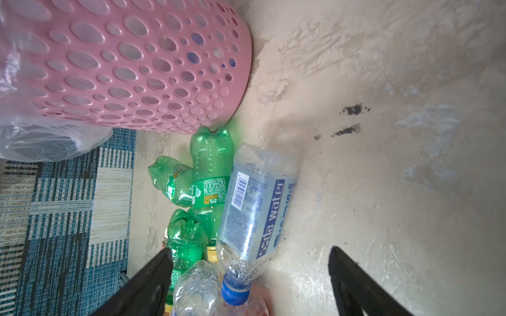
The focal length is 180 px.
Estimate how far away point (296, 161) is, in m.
0.197
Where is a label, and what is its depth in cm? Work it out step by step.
Location: (209, 189)
Endpoints: (209, 179), (213, 205)
Size in pixels = sqrt((213 - 209)^2 + (205 - 179)^2) = 26 px
Actual size: about 3.0 cm
Depth = focal length * actual size / size in pixels = 180 * 3.0 / 26 = 20.8 cm
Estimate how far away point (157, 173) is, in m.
0.324
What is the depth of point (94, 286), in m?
0.606
